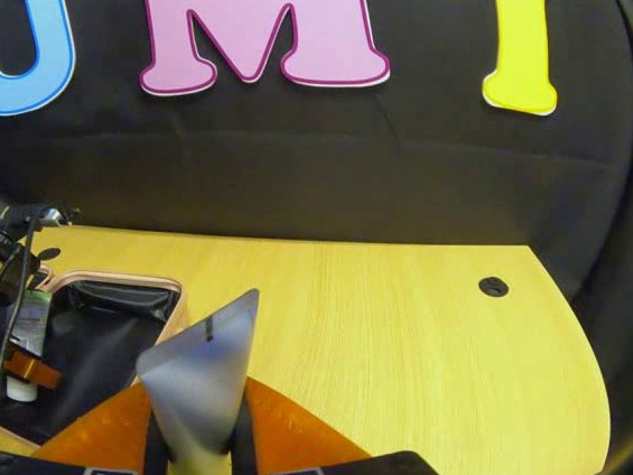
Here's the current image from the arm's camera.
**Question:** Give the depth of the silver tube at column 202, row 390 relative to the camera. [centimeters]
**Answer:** Around 8.8 cm

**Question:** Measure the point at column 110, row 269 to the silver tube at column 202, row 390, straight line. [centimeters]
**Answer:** Around 59.8 cm

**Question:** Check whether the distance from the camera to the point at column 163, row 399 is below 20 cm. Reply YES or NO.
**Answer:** YES

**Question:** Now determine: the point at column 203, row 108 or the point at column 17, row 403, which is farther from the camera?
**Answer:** The point at column 203, row 108

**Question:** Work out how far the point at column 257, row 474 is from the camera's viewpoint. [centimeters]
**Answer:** Around 7.4 cm

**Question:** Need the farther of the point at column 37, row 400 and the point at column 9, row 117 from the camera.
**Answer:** The point at column 9, row 117

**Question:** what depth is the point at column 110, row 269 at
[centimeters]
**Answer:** Around 57.7 cm

